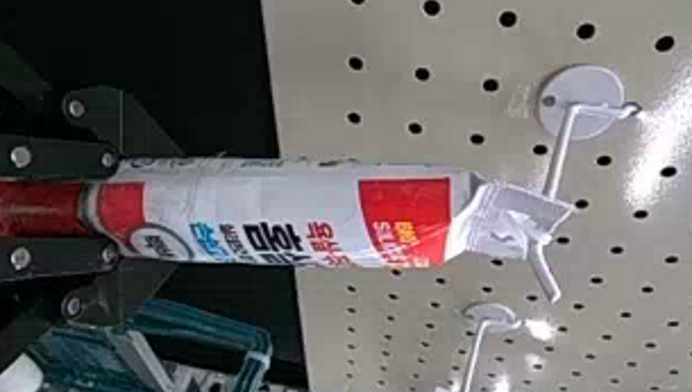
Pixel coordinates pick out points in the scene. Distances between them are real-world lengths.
Input: How long would a straight line from point (287, 26) to point (661, 132) be?
Output: Close to 164 millimetres.
Input: Find which of point (316, 198) and point (661, 132) lies farther from the camera.
Output: Point (661, 132), it's more distant.
Input: the depth at point (681, 168)?
Output: 206 millimetres, roughly.
Input: Determine whether point (287, 26) or point (94, 225) is closer to the camera.
Output: Point (94, 225) is nearer the lens.
Input: Distance of point (429, 223) from the lens?
Output: The depth is 105 millimetres.
Input: camera to point (23, 313) distance pls
Output: Roughly 108 millimetres.
